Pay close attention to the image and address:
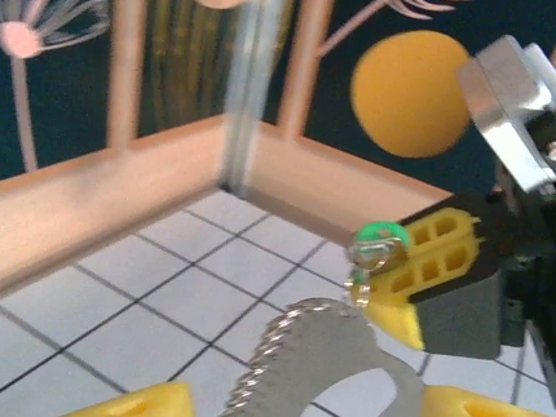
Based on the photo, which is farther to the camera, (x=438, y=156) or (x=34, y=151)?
(x=438, y=156)

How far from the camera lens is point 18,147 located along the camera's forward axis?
51.8 centimetres

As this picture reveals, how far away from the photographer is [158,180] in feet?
2.445

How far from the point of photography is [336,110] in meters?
0.789

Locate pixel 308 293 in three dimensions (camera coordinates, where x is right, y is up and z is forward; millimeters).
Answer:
(39, -108, 641)

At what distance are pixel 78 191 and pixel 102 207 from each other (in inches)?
2.10

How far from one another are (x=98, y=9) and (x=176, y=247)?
0.966ft

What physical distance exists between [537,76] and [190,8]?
583mm

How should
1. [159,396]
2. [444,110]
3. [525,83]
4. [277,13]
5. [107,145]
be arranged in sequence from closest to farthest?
[159,396] → [525,83] → [107,145] → [444,110] → [277,13]

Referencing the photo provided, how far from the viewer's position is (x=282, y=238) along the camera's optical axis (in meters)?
0.749

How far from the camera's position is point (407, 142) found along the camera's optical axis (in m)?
0.751

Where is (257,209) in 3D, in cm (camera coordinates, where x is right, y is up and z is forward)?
(-3.1, -0.3, 81.1)

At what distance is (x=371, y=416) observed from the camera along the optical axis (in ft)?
1.587

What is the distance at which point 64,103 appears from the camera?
1.798 feet

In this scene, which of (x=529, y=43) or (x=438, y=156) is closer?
(x=529, y=43)

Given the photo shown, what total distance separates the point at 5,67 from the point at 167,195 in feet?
1.097

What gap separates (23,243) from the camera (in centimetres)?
56.9

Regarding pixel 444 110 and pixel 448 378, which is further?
pixel 444 110

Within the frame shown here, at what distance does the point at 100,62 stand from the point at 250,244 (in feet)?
0.984

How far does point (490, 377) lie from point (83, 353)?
1.431 ft

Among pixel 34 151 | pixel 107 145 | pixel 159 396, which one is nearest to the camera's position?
pixel 159 396

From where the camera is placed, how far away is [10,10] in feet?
1.510

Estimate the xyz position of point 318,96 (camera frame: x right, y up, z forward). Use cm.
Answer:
(6.4, 17.4, 79.6)
